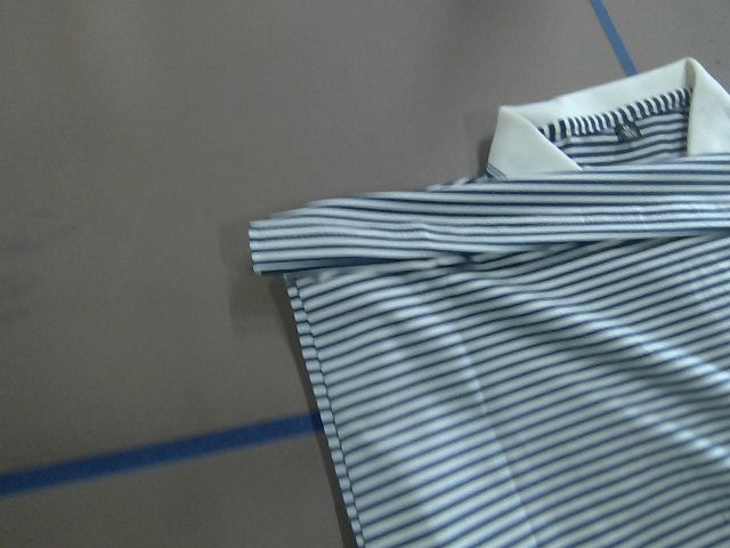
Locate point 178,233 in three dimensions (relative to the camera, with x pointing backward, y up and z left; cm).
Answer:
(-23.3, 1.9, 8.2)

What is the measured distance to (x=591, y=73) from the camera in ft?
1.03

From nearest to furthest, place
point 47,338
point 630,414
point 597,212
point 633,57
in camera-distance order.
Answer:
1. point 47,338
2. point 630,414
3. point 597,212
4. point 633,57

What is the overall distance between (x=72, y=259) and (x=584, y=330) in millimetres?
236

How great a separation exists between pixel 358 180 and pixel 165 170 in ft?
0.29

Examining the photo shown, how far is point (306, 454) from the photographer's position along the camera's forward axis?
221 millimetres

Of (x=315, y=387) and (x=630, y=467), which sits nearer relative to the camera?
(x=315, y=387)

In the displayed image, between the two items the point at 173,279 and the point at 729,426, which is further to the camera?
the point at 729,426

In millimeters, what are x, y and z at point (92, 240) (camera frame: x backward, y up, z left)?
(-225, 16, 116)

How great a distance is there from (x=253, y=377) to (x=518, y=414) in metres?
0.12

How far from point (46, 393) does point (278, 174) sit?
0.438 ft

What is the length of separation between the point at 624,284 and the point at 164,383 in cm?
22.8

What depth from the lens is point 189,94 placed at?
10.06 inches

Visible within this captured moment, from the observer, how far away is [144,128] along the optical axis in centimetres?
24.5

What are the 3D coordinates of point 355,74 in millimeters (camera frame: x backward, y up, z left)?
(-276, 105, 5)

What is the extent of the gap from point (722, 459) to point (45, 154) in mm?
348

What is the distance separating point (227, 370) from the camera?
222 millimetres

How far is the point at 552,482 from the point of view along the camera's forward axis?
0.801 feet

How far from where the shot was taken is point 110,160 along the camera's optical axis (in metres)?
0.24

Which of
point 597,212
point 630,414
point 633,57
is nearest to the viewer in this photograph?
point 630,414

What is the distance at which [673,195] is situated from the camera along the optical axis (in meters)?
0.30

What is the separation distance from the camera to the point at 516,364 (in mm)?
256

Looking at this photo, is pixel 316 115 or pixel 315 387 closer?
pixel 315 387
